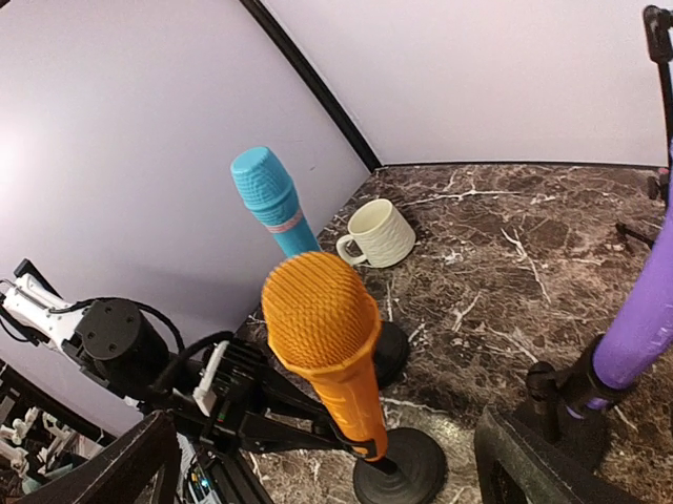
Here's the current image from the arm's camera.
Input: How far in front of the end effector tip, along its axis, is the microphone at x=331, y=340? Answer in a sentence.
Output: Looking down the gripper's axis, the fingertips are behind the microphone at x=331, y=340 by 4.5 cm.
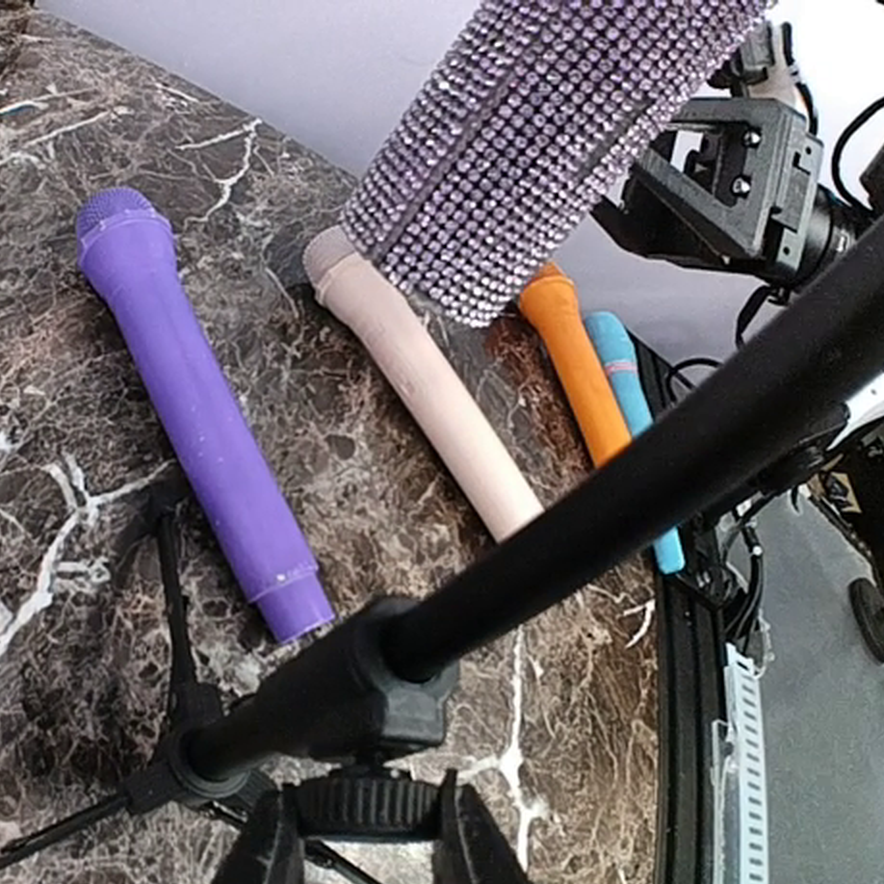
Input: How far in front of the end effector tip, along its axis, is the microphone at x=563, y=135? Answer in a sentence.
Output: Looking down the gripper's axis, the fingertips are behind the microphone at x=563, y=135 by 4.1 cm.
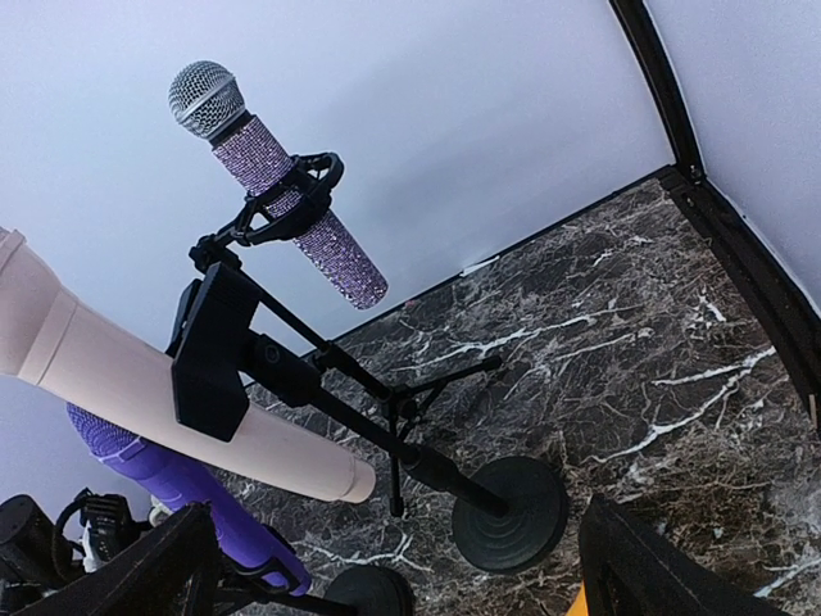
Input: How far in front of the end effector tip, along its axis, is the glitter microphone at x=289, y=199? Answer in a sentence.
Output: Looking down the gripper's axis, the fingertips are behind the glitter microphone at x=289, y=199 by 24.0 cm.
